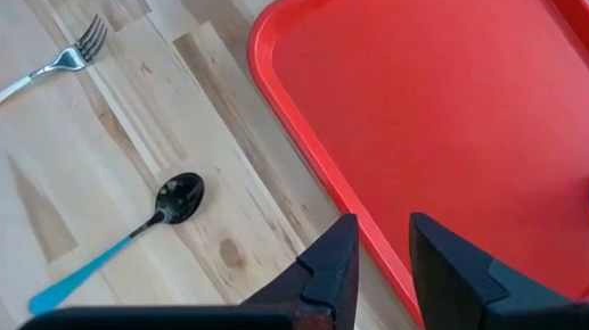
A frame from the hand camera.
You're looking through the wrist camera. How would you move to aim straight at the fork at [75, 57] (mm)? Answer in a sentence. In the plane at right angles to the fingers, the tool must move to align with the fork at [75, 57] by 297 millimetres to the left and 27 millimetres up.
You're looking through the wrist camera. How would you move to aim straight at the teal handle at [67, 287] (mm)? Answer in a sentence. In the plane at right angles to the fingers, the tool must move to align with the teal handle at [67, 287] by 286 millimetres to the left and 180 millimetres down.
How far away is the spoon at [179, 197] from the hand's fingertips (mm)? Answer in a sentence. The Euclidean distance from the gripper fingertips to the spoon at [179, 197] is 301 millimetres.
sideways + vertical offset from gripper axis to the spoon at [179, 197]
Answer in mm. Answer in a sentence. The in-plane displacement from the gripper axis to the spoon at [179, 197] amounts to 176 millimetres to the left and 97 millimetres down.
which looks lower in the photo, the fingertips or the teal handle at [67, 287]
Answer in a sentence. In the photo, the teal handle at [67, 287] appears lower than the fingertips.
